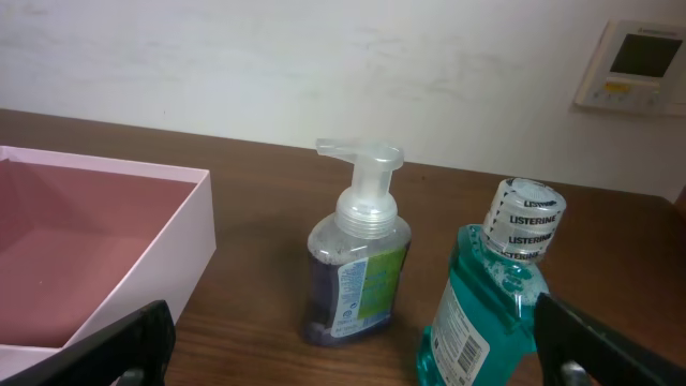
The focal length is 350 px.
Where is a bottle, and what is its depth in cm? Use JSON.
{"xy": [358, 240], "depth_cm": 23.2}
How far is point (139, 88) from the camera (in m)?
0.59
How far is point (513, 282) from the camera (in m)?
0.17
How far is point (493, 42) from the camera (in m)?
0.52
